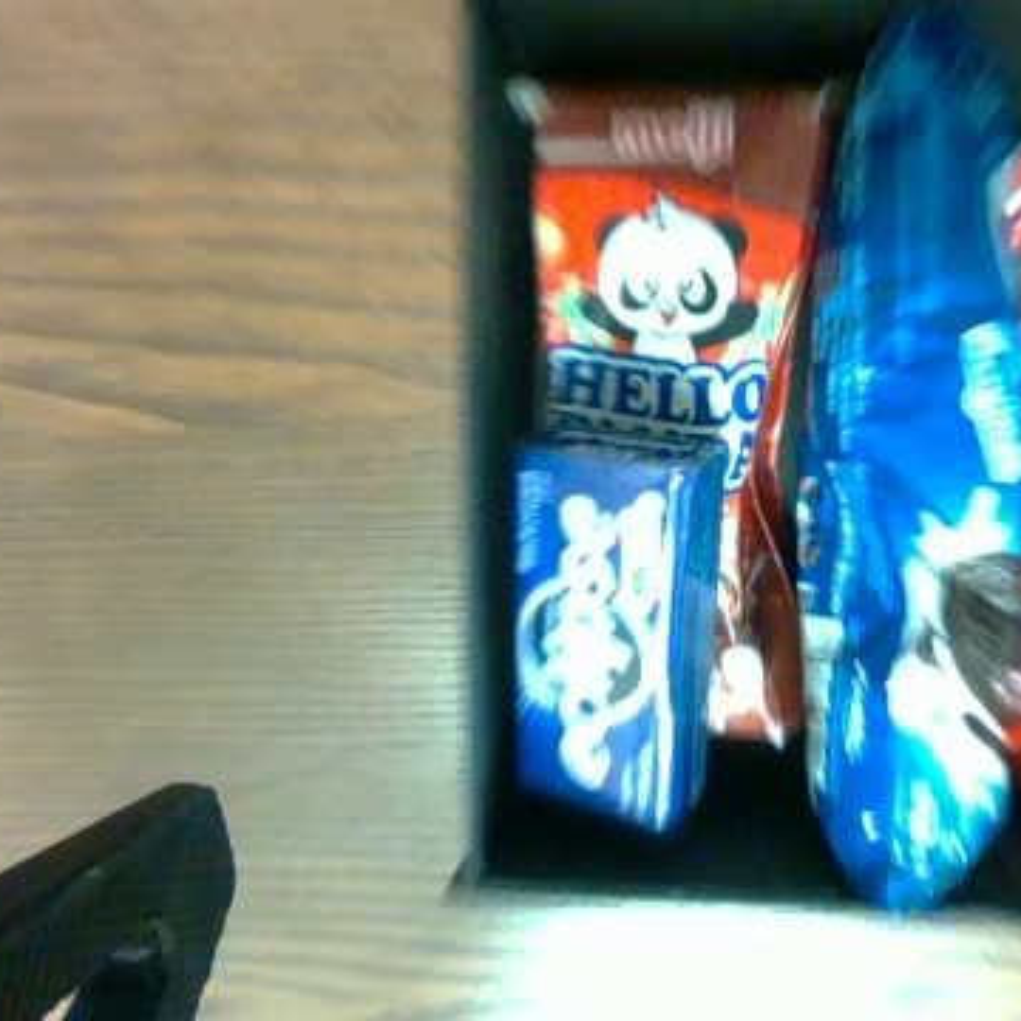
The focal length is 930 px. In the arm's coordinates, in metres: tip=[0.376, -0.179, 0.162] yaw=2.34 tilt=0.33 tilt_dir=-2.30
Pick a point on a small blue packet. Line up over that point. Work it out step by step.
Small blue packet: pixel (616, 540)
Going straight down, the gripper lands at: (650, 632)
Gap right in the image ≈ -0.007 m
Gap up in the image ≈ 0.018 m
Image right, in the arm's axes = (cos(yaw), sin(yaw)) = (cos(2.34), sin(2.34)) = (-0.696, 0.718)
Image up, in the arm's axes = (-sin(yaw), cos(yaw)) = (-0.718, -0.696)
Move = gap right * image right + gap up * image up = -0.007 * (-0.696, 0.718) + 0.018 * (-0.718, -0.696) = (-0.008, -0.018) m
New position = tip + move = (0.376, -0.179) + (-0.008, -0.018) = (0.368, -0.197) m
Length of the move = sqrt((-0.008)^2 + (-0.018)^2) = 0.01970 m
Lined up already (within 0.02 m)? 0.01970 < 0.02, so yes
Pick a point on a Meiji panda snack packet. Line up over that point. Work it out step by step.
Meiji panda snack packet: pixel (679, 171)
Going straight down, the gripper lands at: (650, 632)
Gap right in the image ≈ 0.004 m
Gap up in the image ≈ 0.089 m
Image right, in the arm's axes = (cos(yaw), sin(yaw)) = (cos(2.34), sin(2.34)) = (-0.696, 0.718)
Image up, in the arm's axes = (-sin(yaw), cos(yaw)) = (-0.718, -0.696)
Move = gap right * image right + gap up * image up = 0.004 * (-0.696, 0.718) + 0.089 * (-0.718, -0.696) = (-0.067, -0.059) m
New position = tip + move = (0.376, -0.179) + (-0.067, -0.059) = (0.309, -0.238) m
Length of the move = sqrt((-0.067)^2 + (-0.059)^2) = 0.089 m
Lined up already (within 0.02 m)? 0.089 >= 0.02, so no
